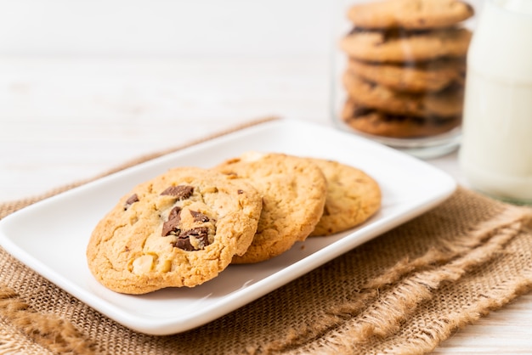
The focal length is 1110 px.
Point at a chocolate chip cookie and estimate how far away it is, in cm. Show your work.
Position in the image: (173, 232)
Edges: (88, 266), (260, 196)
Size in the image = sqrt((260 - 88)**2 + (266 - 196)**2) = 186 px
Physical size ~ 7.8 cm
Depth = focal length * physical size / size in the image = 1110 * 7.8 / 186 = 46.5 cm
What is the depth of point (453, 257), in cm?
51.9
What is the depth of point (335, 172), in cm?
54.8
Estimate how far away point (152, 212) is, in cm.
48.2
